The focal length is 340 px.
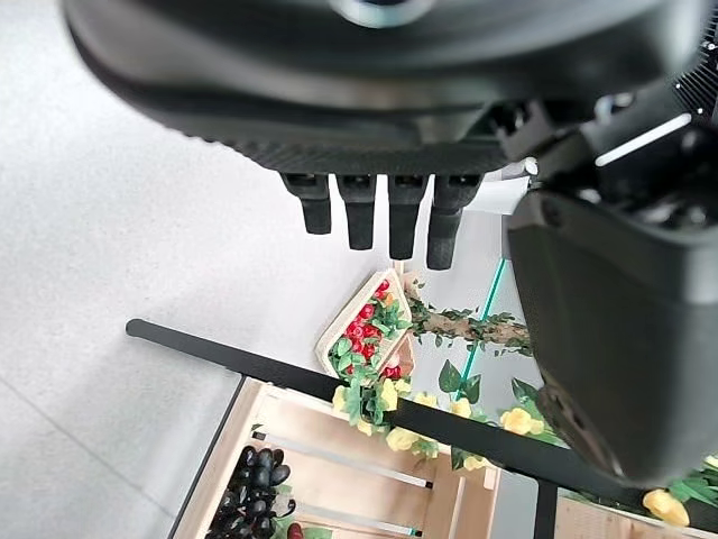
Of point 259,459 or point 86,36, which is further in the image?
point 259,459

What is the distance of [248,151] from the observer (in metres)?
0.070

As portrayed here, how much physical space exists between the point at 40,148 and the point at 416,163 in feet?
2.043

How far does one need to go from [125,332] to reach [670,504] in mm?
721

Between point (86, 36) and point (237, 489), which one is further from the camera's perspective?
point (237, 489)

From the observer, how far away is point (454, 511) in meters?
0.459

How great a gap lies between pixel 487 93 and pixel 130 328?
688 millimetres

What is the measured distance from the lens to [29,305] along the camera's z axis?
0.469m

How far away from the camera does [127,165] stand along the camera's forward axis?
1.820ft

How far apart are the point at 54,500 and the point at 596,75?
79.5 centimetres

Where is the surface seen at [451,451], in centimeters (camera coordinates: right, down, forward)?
(8.3, 19.0, 37.0)

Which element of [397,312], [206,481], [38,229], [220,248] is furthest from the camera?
[397,312]

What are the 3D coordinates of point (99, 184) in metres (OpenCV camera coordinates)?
(-0.426, -0.142, 0.525)

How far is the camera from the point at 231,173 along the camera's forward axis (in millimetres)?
720

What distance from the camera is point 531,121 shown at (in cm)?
5.5

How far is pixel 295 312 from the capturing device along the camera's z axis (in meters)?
0.938

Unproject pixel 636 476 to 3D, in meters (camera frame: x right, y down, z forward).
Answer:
(0.056, 0.043, 0.072)

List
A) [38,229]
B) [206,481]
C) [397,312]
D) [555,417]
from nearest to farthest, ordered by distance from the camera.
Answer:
[555,417] < [206,481] < [38,229] < [397,312]

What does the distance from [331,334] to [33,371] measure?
0.651 metres

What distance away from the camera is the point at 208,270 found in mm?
698

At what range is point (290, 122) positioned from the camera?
0.057 m

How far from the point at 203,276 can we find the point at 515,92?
742 mm
